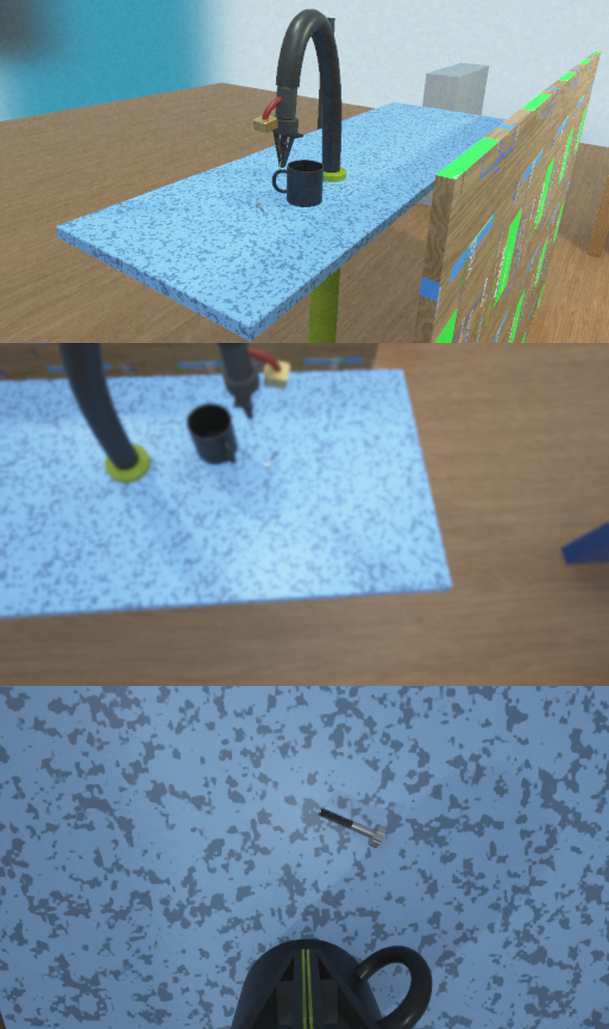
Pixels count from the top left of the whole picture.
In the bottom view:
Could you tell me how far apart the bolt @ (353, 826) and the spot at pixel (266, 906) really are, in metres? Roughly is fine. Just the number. 0.08
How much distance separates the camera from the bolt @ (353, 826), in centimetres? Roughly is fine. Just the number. 20
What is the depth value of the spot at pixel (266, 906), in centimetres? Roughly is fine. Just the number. 21
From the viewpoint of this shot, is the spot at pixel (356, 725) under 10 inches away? yes
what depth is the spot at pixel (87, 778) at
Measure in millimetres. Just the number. 198
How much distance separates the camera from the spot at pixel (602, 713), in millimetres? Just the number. 198
